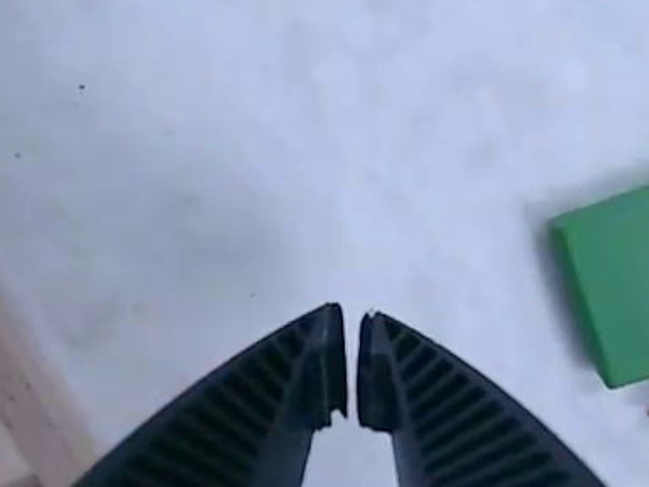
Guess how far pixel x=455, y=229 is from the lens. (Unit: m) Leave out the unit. 0.161
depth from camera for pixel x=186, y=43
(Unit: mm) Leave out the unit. 157
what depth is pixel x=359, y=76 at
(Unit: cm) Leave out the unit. 15.5
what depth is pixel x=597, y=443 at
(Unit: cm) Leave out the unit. 17.0
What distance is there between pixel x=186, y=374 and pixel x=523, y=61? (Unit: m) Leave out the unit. 0.100
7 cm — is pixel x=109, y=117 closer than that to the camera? Nope.
